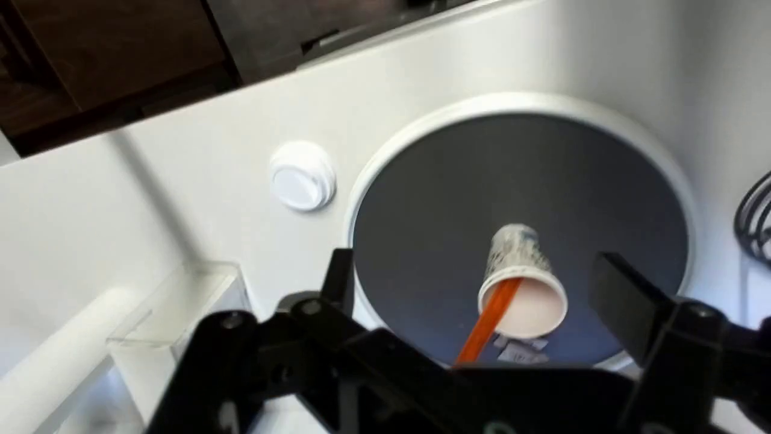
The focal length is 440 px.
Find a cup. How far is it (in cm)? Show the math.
Location: (536, 311)
Edge pixels: (492, 240), (539, 335)
Apparent size = √((539 - 492)² + (335 - 240)²) = 106 px
Real size ≈ 12.8 cm
Depth = focal length · real size / apparent size = 440 · 12.8 / 106 = 53.1 cm
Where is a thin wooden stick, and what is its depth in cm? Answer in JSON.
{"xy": [502, 297], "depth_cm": 48.4}
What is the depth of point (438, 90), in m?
0.510
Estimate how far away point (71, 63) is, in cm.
85.7
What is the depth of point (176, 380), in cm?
8.8
